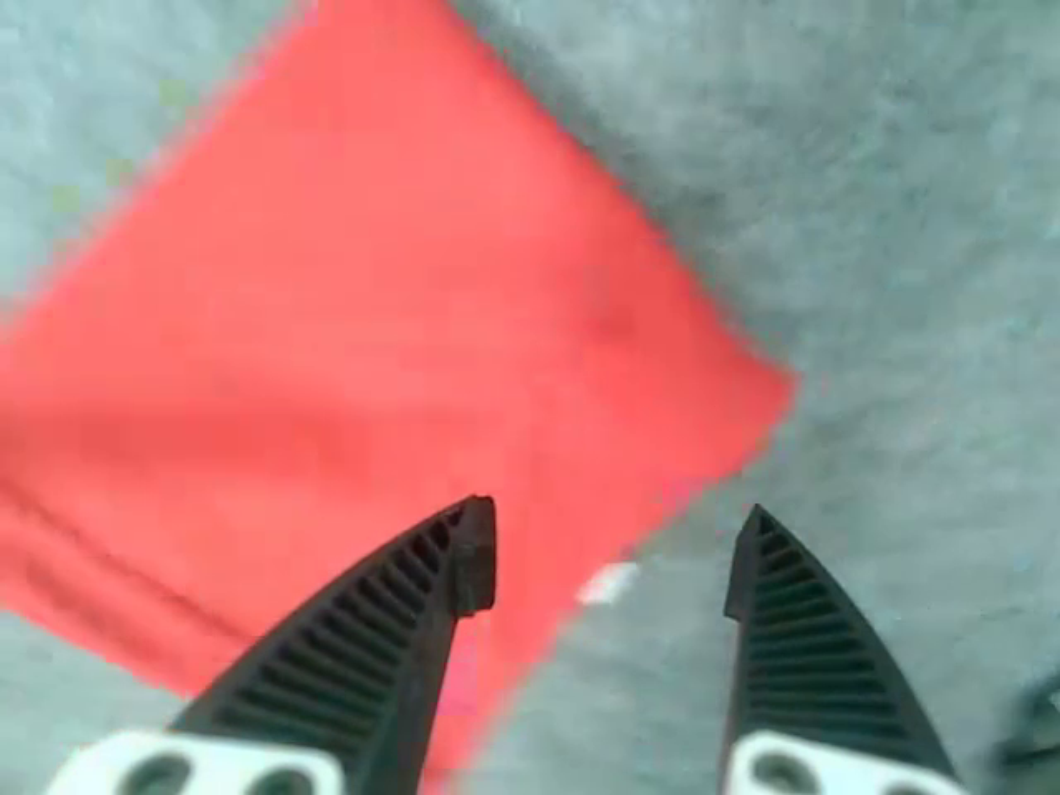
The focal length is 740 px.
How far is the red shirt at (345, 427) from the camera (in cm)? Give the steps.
Real span ≈ 19.7 cm
Opposite edges: (114, 661), (601, 169)
Span in pixels = sqrt((601 - 114)^2 + (661 - 169)^2) = 692 px
Depth = focal length * real span / span in pixels = 740 * 19.7 / 692 = 21.1 cm
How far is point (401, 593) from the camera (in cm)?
10.9
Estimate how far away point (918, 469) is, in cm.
20.0
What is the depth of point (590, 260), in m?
0.195
